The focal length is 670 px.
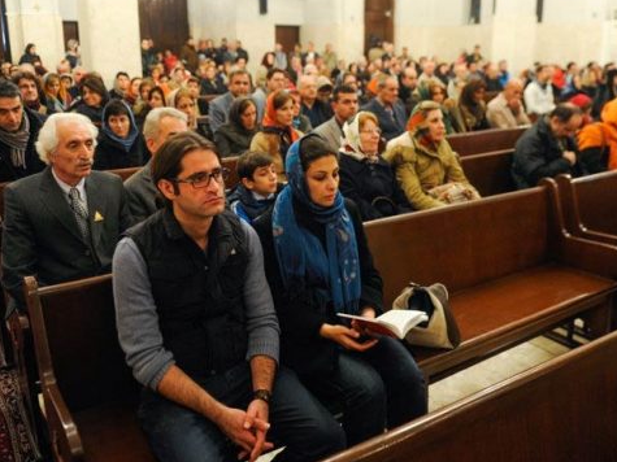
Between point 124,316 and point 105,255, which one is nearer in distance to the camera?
point 124,316

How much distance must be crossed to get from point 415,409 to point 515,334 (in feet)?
2.45

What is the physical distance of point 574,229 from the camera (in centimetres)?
371

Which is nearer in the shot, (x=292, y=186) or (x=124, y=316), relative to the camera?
(x=124, y=316)

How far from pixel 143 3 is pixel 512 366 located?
1714 centimetres

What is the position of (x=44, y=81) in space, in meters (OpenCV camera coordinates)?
(-2.96, -1.69, 7.66)

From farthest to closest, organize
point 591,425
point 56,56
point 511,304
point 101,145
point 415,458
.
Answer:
point 56,56
point 101,145
point 511,304
point 591,425
point 415,458

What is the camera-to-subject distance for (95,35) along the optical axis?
8.67m

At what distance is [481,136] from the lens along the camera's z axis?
5.99 metres

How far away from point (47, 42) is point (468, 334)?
13525mm

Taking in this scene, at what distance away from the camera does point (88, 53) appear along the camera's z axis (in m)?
8.82

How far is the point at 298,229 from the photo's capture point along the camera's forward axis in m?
2.37

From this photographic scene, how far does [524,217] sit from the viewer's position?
3.62 meters

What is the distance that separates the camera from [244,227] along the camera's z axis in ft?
7.45

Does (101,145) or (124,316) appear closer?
(124,316)

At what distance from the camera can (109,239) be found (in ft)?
9.61

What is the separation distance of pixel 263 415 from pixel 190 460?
25cm

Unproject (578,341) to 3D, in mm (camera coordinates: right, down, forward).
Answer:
(1575, 648, 3821)

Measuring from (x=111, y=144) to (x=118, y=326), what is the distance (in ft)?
8.64

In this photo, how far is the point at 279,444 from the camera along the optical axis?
2.10m

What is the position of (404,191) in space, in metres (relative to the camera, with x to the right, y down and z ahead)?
(0.59, -0.24, 4.09)

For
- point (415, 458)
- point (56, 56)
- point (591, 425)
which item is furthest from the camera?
point (56, 56)

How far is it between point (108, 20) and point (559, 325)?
738 cm
